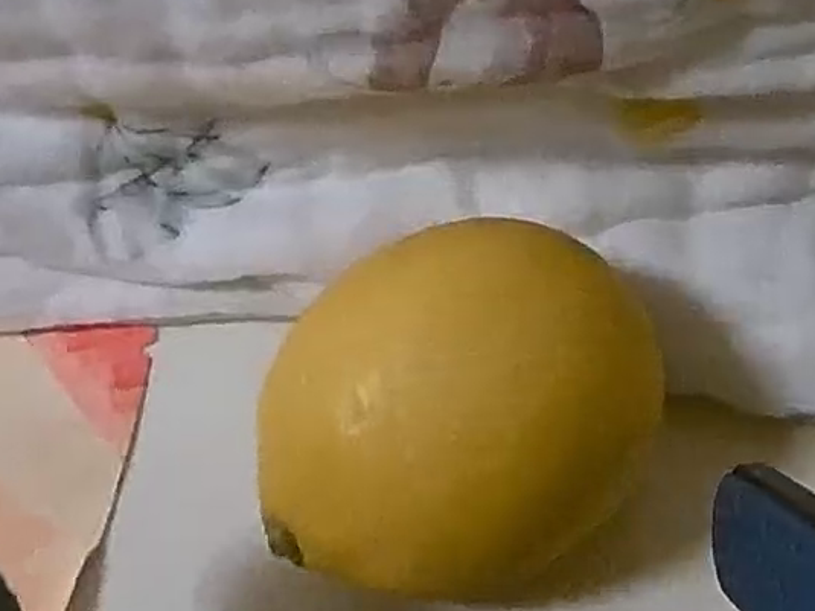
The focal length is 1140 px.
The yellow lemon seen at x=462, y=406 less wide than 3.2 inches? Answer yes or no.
yes
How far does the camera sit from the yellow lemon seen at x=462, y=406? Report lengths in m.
0.15 metres
